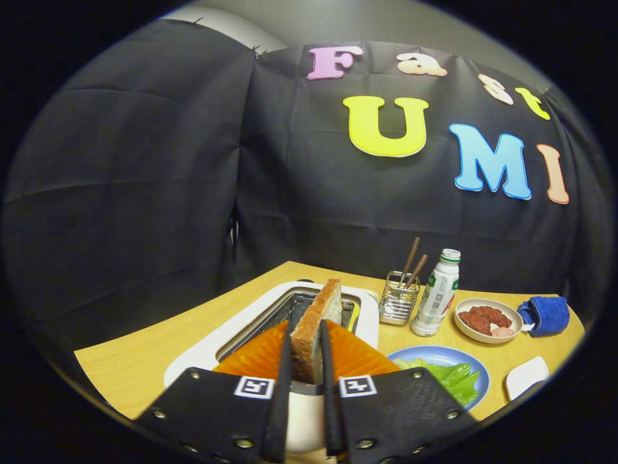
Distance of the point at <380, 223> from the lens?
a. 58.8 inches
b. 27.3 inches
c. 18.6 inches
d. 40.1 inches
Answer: b
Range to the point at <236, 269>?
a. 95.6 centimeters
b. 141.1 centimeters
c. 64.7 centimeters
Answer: a
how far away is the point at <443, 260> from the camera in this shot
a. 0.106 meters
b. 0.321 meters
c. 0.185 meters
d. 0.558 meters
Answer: b
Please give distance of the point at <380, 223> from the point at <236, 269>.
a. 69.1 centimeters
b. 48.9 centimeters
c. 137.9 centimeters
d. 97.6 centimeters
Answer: a
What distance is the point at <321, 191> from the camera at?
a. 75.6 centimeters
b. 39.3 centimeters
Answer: a
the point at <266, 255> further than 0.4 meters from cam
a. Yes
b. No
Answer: a
